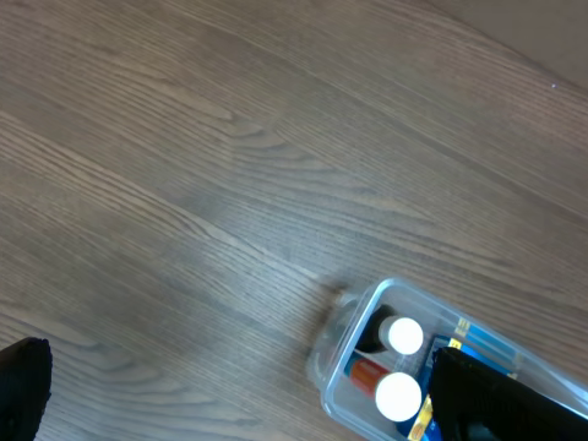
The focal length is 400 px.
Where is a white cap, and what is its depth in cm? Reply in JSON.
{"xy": [399, 393], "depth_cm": 29.2}
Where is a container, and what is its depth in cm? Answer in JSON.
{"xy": [435, 311], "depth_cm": 36.5}
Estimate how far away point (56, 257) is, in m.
0.41
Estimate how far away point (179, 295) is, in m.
0.42
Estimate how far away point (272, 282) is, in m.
0.43
